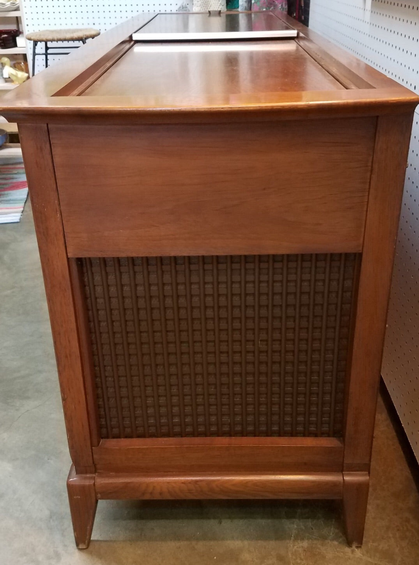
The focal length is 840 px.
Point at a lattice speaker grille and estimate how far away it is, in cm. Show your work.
Position in the image: (220, 344)
Opposite edges: (93, 346), (348, 342)
Apparent size = √((348 − 93)² + (346 − 342)²) = 255 px
Actual size ≈ 32.7 cm
Depth = focal length × actual size ÷ apparent size = 840 × 32.7 ÷ 255 = 107.7 cm
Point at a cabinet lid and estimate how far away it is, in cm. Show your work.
Position in the image: (213, 27)
Opposite edges: (133, 32), (294, 29)
Apparent size = √((294 − 133)² + (32 − 29)²) = 161 px
Actual size ≈ 30.9 cm
Depth = focal length × actual size ÷ apparent size = 840 × 30.9 ÷ 161 = 161.2 cm
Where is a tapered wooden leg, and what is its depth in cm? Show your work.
Position in the image: (82, 506)
Opposite edges: (73, 465), (84, 548)
Apparent size = √((84 − 73)² + (548 − 465)²) = 84 px
Actual size ≈ 11.4 cm
Depth = focal length × actual size ÷ apparent size = 840 × 11.4 ÷ 84 = 114.0 cm
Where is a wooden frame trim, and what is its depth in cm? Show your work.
Position in the image: (220, 454)
Opposite edges: (93, 456), (342, 454)
Apparent size = √((342 − 93)² + (456 − 454)²) = 249 px
Actual size ≈ 33.3 cm
Depth = focal length × actual size ÷ apparent size = 840 × 33.3 ÷ 249 = 112.3 cm
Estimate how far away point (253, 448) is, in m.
1.122
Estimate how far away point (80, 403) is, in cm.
108.7
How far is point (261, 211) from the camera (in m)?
0.984
